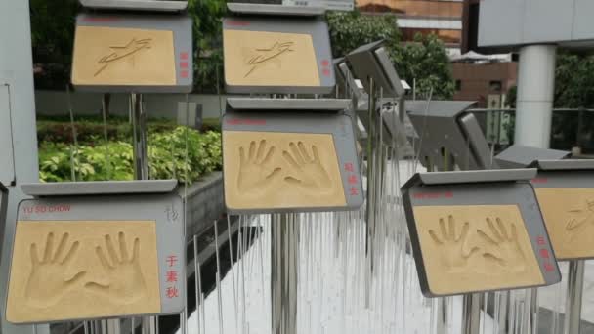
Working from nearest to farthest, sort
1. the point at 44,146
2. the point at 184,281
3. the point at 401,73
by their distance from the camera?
the point at 184,281
the point at 44,146
the point at 401,73

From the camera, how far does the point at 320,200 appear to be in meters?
0.86

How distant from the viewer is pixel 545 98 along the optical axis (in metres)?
4.64

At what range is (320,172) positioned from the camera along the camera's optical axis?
2.91 feet

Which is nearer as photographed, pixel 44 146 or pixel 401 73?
pixel 44 146

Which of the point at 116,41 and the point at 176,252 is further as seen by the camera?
the point at 116,41

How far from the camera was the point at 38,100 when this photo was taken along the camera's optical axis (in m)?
7.05

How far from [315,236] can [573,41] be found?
3.37 meters

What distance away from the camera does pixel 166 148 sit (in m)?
2.77

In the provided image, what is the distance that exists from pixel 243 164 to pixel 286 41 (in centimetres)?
45

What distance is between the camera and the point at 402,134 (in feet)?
5.62

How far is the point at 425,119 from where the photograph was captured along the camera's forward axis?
118 cm

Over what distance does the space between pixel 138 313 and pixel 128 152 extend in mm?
1891

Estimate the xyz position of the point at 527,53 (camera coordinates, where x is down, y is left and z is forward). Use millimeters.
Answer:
(-1018, -2059, 4621)

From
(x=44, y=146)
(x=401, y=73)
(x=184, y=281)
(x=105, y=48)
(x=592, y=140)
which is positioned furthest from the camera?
(x=401, y=73)

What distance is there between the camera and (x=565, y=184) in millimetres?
943

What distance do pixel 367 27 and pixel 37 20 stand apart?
743 centimetres

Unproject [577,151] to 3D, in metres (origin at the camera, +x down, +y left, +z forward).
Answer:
(-0.18, -3.39, 6.23)

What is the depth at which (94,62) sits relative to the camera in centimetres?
109

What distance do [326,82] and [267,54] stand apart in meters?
0.15

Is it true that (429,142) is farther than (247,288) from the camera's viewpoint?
No

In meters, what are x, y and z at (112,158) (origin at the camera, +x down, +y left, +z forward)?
(-0.04, 0.78, 2.20)

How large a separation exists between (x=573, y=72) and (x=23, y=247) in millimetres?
9330
